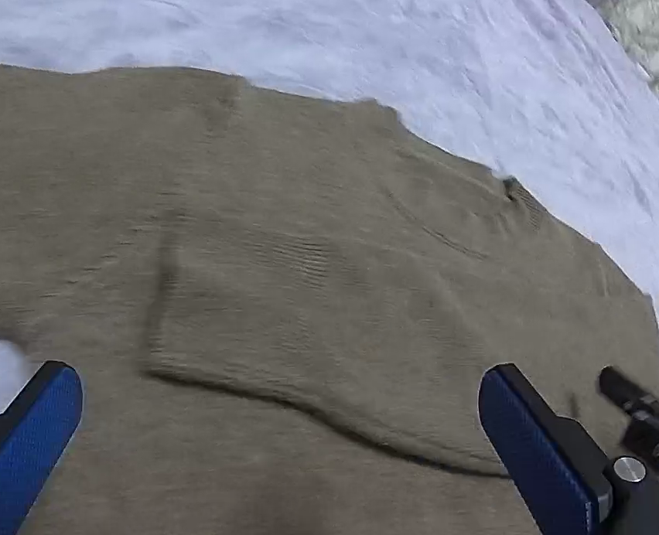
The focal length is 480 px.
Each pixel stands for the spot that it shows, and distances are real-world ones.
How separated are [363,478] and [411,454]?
2.8 cm

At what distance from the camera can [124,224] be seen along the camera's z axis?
0.19 metres

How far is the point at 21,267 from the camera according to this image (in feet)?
0.51

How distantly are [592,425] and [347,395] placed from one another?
0.18 m

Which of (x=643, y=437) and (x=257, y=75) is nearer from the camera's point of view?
(x=643, y=437)

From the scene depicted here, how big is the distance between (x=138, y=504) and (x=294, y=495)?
60 millimetres

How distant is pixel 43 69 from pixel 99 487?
203mm

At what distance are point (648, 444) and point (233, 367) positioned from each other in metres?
0.20

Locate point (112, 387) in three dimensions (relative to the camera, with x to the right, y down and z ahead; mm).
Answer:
(-77, 45, 157)

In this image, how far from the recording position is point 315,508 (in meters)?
0.17

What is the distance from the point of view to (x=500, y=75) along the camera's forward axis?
48.1 centimetres

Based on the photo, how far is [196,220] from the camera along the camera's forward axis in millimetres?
208

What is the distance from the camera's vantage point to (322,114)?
0.28m

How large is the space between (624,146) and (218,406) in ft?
2.15

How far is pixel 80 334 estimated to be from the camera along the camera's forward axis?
157 mm

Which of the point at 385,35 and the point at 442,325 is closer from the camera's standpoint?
the point at 442,325

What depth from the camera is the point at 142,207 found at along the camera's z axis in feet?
0.64

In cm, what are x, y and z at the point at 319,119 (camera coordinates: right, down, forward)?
(-0.5, -9.0, 28.1)

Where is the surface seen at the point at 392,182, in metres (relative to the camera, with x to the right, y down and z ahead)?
(0.039, -0.051, 0.288)

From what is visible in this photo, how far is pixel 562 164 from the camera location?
0.45 m

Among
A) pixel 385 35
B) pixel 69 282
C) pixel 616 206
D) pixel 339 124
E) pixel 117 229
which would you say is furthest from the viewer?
pixel 616 206

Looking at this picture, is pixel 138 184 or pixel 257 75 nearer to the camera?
pixel 138 184

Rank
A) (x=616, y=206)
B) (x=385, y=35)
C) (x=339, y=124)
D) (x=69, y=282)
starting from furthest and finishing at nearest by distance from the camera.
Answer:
1. (x=616, y=206)
2. (x=385, y=35)
3. (x=339, y=124)
4. (x=69, y=282)
